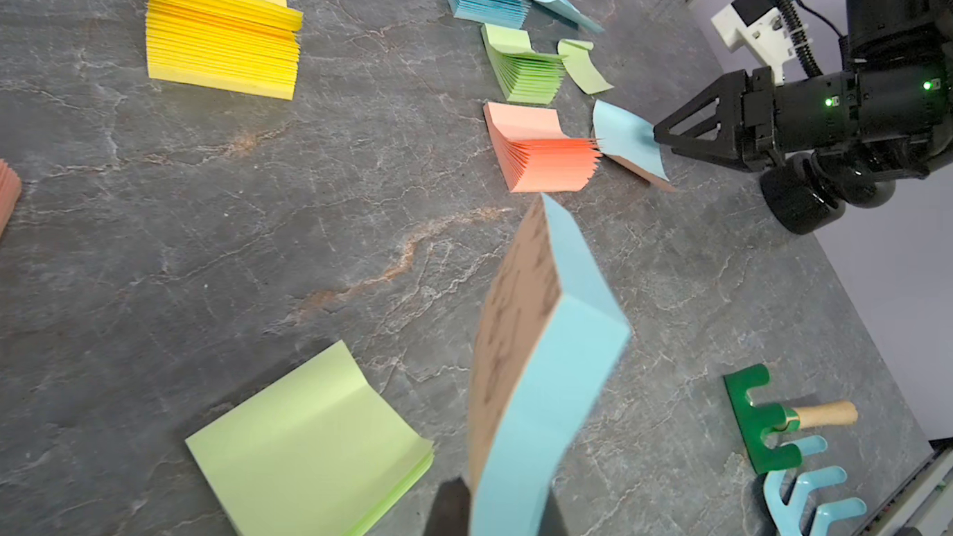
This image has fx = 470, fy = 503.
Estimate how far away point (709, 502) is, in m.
0.33
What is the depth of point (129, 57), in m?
0.26
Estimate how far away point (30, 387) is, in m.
0.18
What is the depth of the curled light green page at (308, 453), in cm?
19.8
